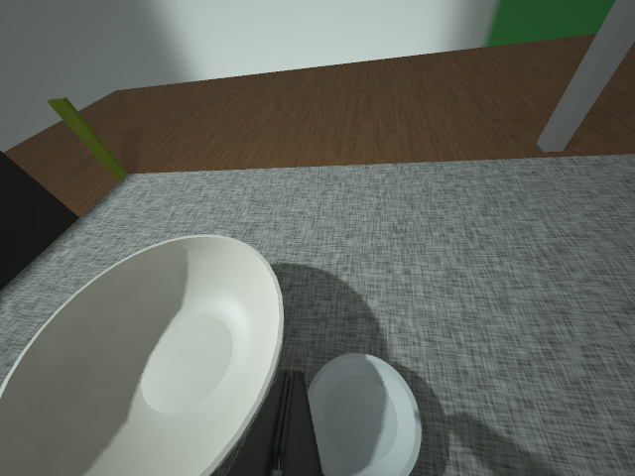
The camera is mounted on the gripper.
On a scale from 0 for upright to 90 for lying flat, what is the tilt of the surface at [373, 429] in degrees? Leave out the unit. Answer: 90
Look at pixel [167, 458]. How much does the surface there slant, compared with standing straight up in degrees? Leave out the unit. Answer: 54
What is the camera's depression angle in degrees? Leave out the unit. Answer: 48
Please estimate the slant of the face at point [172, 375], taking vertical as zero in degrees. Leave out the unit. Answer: 90
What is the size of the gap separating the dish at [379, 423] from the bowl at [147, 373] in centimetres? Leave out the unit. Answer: 2.7
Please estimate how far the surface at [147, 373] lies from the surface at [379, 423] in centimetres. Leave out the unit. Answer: 17.7
